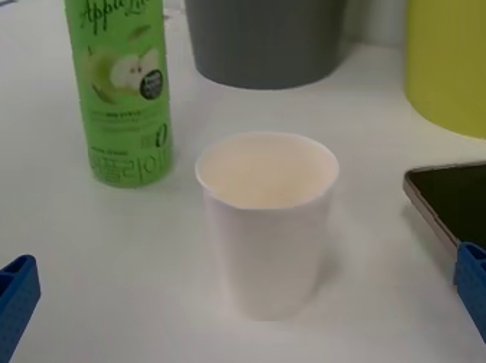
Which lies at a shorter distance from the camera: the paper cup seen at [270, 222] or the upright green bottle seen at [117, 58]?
paper cup
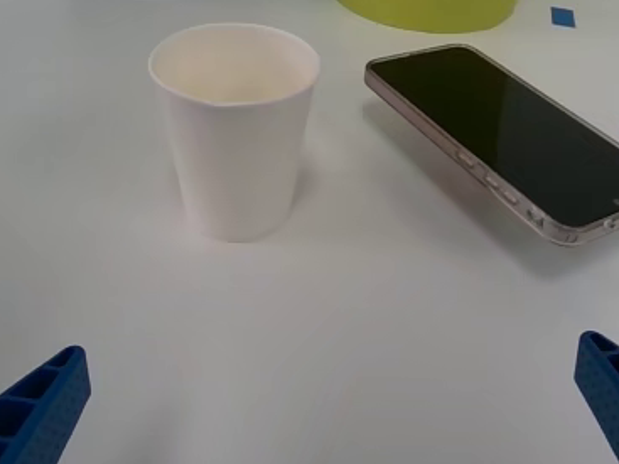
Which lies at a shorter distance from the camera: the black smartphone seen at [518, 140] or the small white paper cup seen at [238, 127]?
small white paper cup
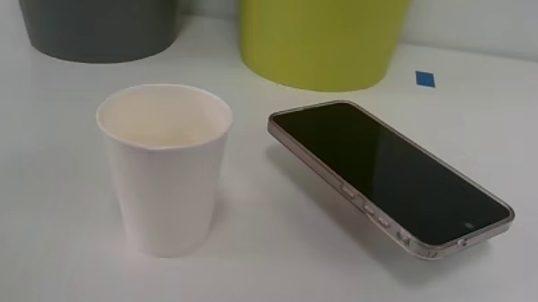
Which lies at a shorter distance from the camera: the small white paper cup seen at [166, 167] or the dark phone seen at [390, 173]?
small white paper cup
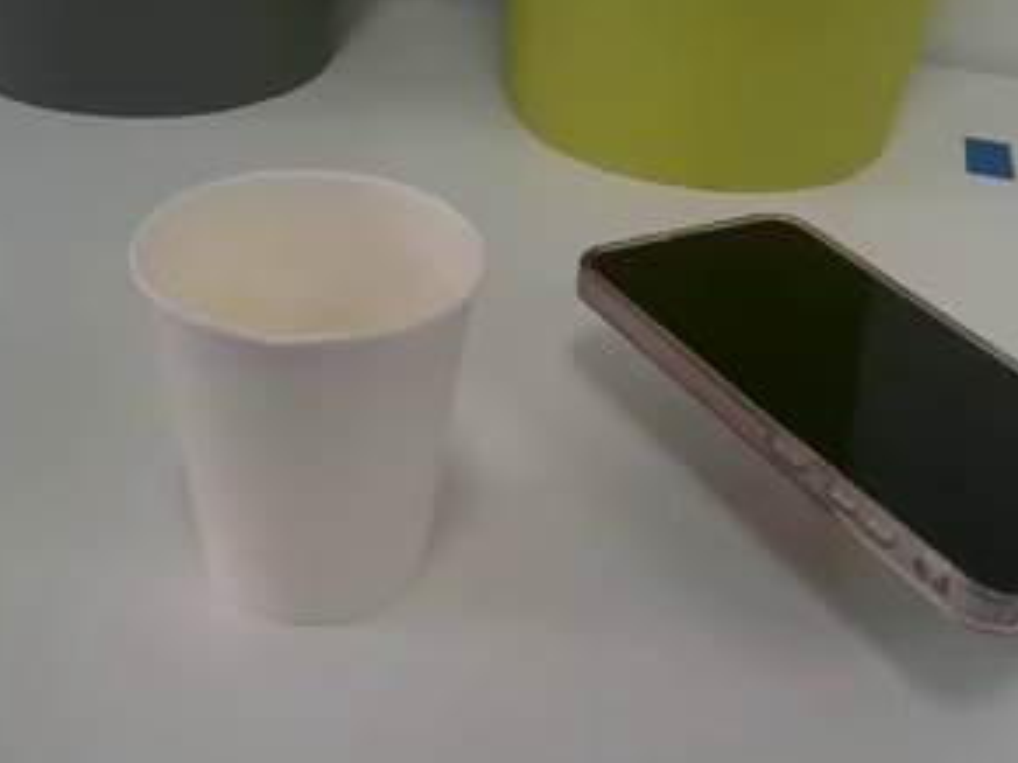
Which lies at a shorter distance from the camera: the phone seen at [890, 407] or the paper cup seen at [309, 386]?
paper cup
